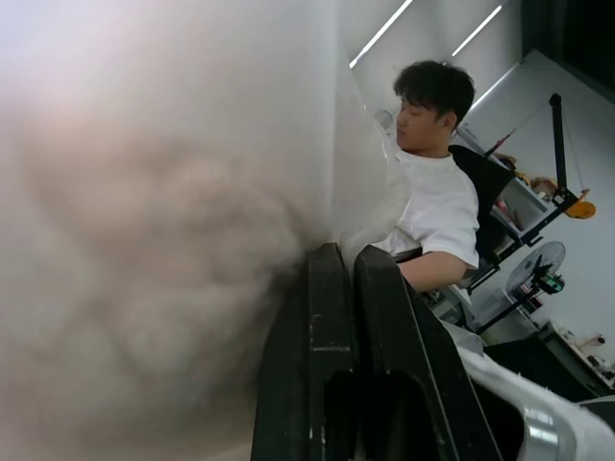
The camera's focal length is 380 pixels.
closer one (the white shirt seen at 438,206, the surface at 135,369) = The surface at 135,369.
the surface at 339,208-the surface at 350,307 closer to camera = The surface at 350,307.
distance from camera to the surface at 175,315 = 73 millimeters.
